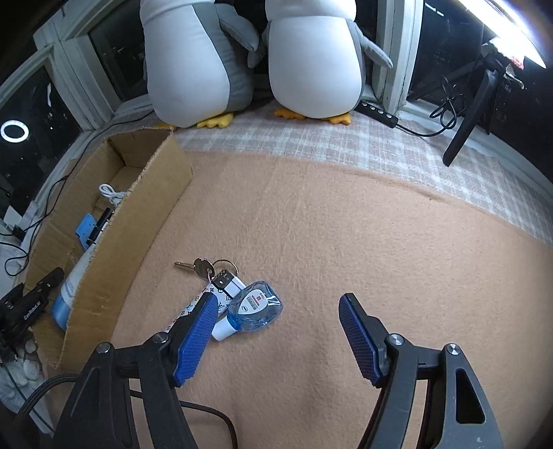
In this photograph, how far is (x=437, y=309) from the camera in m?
0.13

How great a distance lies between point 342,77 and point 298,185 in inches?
5.66

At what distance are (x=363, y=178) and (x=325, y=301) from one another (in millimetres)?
128

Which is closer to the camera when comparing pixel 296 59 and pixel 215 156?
pixel 296 59

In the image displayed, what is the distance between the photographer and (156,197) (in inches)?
6.75

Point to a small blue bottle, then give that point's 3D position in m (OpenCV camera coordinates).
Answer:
(254, 309), at (-0.016, 0.048, 0.139)

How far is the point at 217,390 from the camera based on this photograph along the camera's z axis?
12.8cm

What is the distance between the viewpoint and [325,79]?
0.608 ft

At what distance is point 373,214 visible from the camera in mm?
180

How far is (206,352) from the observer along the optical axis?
0.466 feet

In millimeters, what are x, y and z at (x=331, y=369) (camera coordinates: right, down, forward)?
(38, 93, 129)

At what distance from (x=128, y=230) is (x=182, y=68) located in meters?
0.21

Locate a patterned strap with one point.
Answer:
(197, 301)

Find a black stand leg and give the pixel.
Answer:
(467, 121)

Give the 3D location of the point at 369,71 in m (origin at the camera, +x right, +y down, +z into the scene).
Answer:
(0.150, -0.276, 0.243)

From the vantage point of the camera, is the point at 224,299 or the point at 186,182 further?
the point at 186,182

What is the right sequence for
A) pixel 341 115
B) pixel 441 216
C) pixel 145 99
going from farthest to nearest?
pixel 145 99
pixel 341 115
pixel 441 216

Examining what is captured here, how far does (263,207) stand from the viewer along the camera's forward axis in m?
0.20

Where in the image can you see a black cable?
[209, 409]

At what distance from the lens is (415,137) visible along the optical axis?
227 millimetres

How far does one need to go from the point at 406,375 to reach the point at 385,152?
240 mm
